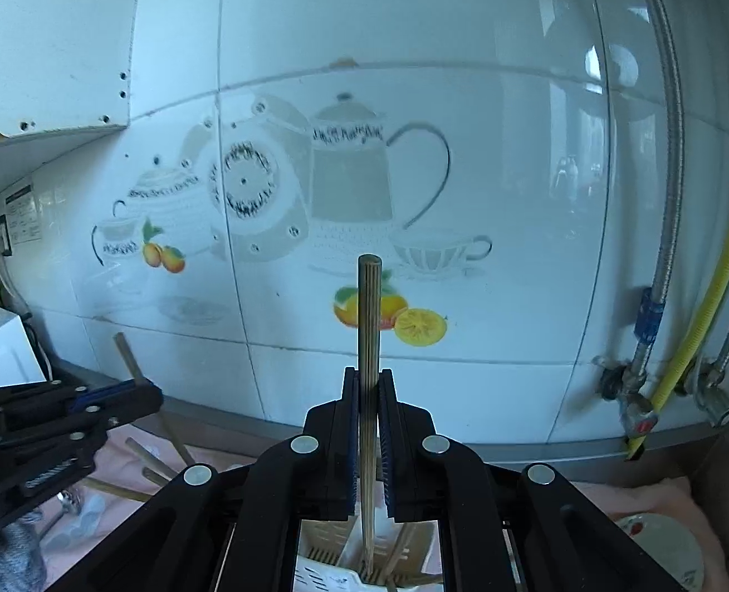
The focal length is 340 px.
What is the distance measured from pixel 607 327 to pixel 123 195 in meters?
0.518

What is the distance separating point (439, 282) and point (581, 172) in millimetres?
150

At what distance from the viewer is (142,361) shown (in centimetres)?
40.2

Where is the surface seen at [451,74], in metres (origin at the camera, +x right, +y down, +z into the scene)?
(0.065, -0.164, 0.211)

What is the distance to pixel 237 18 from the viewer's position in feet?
0.702

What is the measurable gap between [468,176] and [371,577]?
1.077 ft

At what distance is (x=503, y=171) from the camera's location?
23.2 cm

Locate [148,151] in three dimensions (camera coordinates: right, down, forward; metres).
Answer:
(-0.221, -0.148, 0.277)

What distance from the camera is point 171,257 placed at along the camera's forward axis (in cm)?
32.0

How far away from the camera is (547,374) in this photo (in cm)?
29.0

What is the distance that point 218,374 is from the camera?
1.221ft

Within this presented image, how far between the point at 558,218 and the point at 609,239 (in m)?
0.054

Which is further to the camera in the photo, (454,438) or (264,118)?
(454,438)

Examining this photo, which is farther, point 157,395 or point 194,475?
point 157,395

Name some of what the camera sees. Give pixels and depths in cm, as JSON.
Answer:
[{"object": "slotted utensil holder", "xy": [331, 577], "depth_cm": 20.9}]

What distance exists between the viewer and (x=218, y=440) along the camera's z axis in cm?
38.4

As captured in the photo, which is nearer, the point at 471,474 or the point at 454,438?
the point at 471,474

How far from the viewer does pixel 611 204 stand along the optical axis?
0.721 feet
